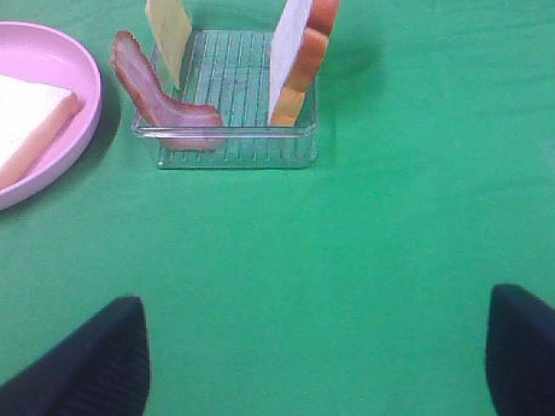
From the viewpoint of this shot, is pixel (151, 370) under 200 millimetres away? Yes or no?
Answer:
no
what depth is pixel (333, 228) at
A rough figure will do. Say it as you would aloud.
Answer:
four hundred twenty-eight millimetres
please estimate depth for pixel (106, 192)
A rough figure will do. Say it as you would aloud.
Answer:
four hundred fifty-nine millimetres
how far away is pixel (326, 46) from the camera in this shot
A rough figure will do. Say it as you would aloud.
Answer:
four hundred eighteen millimetres
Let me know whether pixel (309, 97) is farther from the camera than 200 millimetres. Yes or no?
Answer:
yes
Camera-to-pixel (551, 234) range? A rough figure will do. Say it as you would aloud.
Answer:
four hundred sixteen millimetres
